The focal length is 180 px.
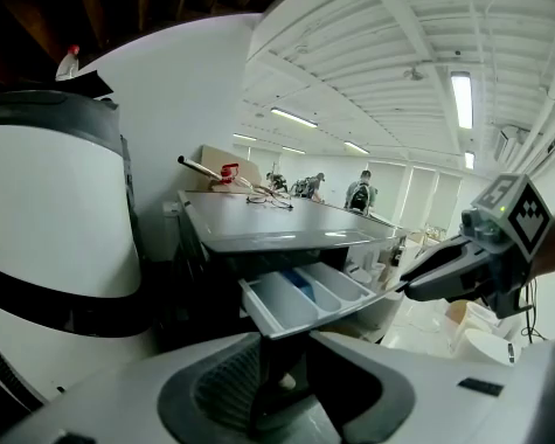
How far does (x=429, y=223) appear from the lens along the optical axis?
458.8 cm

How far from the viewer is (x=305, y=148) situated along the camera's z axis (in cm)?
608.3

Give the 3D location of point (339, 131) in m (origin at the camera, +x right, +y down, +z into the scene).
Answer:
(1.665, -2.535, 4.529)

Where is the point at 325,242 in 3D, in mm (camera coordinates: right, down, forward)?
(71, 30, 253)

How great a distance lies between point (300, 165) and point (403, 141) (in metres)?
3.75

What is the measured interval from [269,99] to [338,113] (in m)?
1.50

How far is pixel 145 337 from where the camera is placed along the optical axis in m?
0.28

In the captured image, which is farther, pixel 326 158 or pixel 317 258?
pixel 326 158

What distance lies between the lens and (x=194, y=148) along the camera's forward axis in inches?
54.01

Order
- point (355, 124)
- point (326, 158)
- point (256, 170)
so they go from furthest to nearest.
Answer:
point (326, 158) > point (355, 124) > point (256, 170)

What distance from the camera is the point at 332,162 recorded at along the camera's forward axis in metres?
6.25

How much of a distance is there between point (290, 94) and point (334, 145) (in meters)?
3.02

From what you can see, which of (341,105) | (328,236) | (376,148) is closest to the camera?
(328,236)

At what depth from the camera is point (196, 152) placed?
4.570 ft

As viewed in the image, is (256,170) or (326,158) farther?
(326,158)

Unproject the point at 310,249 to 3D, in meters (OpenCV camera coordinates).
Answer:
(0.042, 0.035, 0.222)

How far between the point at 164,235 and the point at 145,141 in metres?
0.77

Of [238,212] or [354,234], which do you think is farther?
[238,212]

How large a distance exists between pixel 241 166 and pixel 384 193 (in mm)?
5618

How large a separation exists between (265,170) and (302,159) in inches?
57.93

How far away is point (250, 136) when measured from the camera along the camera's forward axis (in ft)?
18.46

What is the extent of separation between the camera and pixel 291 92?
9.974 feet

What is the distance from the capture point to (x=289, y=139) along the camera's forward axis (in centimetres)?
594.8
